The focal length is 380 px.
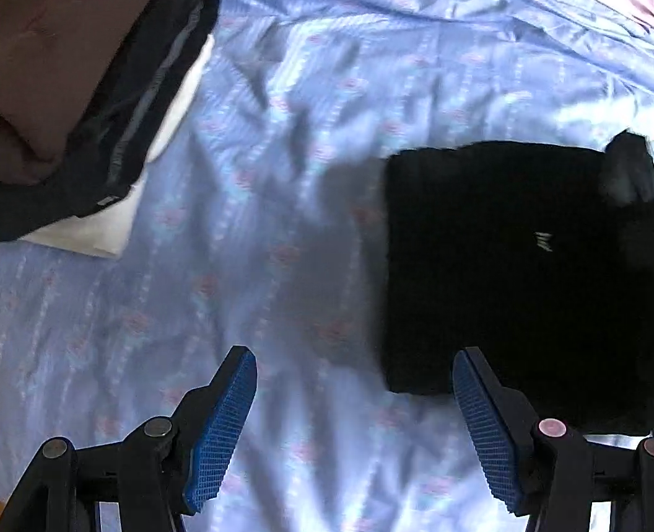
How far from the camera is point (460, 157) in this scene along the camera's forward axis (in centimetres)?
26.5

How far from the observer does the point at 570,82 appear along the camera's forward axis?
319 millimetres

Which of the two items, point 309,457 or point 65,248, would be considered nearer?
point 309,457

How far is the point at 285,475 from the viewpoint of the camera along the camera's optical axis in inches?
9.29

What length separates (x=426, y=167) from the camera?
267 millimetres

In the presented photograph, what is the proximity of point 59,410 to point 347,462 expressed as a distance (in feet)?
0.79

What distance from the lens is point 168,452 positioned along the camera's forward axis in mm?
71

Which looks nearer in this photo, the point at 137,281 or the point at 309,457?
the point at 309,457

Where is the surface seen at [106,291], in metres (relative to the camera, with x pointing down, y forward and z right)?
(0.021, 0.273, -0.180)

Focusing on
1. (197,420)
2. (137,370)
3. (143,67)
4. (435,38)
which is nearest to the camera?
(197,420)

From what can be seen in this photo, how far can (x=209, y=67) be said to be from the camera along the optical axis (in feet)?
1.08

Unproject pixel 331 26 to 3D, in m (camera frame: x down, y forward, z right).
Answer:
(-0.244, 0.335, 0.000)

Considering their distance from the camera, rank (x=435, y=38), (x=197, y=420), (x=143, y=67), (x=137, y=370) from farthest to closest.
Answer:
(x=435, y=38), (x=137, y=370), (x=143, y=67), (x=197, y=420)

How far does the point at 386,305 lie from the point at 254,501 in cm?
17.2

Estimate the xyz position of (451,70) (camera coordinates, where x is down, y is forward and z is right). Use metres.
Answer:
(-0.189, 0.320, 0.118)

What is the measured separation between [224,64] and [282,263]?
0.709 ft

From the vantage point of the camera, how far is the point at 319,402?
0.25 m

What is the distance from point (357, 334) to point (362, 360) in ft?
0.06

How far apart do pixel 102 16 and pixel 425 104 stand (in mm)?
272

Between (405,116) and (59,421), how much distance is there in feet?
1.31

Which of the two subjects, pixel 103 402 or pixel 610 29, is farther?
pixel 610 29

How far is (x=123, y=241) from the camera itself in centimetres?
26.6

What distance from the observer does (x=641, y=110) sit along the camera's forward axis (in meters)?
0.32
